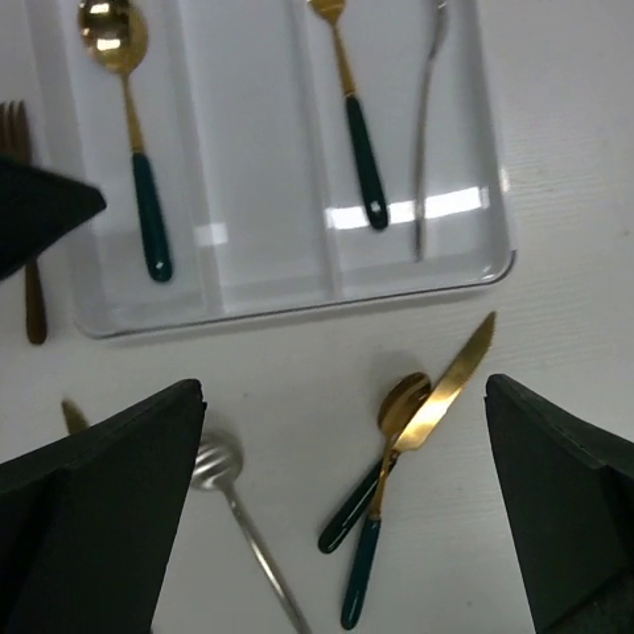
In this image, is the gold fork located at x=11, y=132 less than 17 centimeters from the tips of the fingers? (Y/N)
N.
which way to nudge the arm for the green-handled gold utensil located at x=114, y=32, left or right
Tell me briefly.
Left.
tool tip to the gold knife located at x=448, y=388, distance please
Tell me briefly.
Looks like 20.2 centimeters.
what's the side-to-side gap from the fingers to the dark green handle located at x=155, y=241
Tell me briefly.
12.5 centimeters to the left, roughly.
